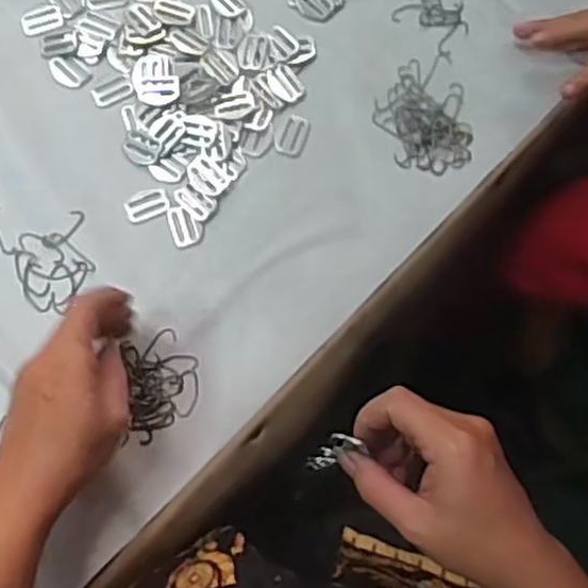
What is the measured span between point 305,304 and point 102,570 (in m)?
0.23

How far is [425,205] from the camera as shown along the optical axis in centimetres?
55.4

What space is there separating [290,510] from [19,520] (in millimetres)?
271

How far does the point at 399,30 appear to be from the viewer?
595 millimetres

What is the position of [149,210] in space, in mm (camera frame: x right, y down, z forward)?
(-109, -64, 551)

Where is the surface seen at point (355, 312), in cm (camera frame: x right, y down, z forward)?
(4.6, 1.4, 54.3)

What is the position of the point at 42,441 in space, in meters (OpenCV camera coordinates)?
(-0.143, 0.084, 0.414)

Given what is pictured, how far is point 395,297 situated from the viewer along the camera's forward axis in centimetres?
54.9

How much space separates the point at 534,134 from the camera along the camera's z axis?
571mm

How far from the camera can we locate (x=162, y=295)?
53.8 cm

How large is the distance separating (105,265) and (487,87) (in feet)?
1.08

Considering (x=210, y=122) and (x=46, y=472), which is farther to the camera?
(x=210, y=122)

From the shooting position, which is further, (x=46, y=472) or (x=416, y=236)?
(x=416, y=236)

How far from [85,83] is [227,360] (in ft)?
0.82

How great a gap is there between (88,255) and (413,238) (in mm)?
243

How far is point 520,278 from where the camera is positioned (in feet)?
2.52

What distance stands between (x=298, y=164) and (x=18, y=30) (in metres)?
0.25

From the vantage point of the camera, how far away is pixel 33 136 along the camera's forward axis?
22.26 inches

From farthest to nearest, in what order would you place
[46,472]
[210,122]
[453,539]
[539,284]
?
[539,284], [210,122], [46,472], [453,539]

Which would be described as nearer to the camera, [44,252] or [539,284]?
[44,252]

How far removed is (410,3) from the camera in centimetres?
60.0

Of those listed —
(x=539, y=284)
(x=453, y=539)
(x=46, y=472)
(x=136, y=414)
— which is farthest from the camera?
(x=539, y=284)

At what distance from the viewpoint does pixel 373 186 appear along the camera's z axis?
21.98 inches
